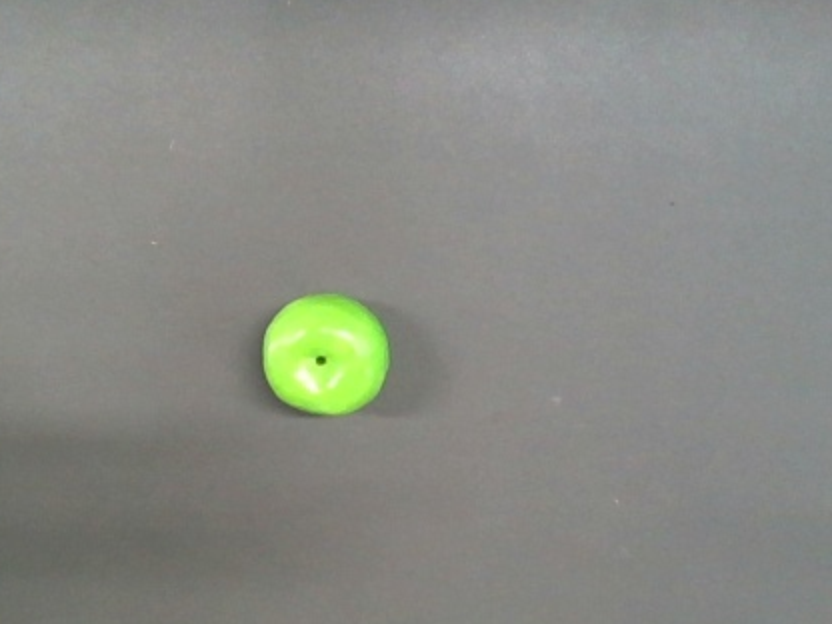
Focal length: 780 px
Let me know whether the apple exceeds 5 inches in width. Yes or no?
no
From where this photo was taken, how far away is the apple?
18.2 inches, roughly.
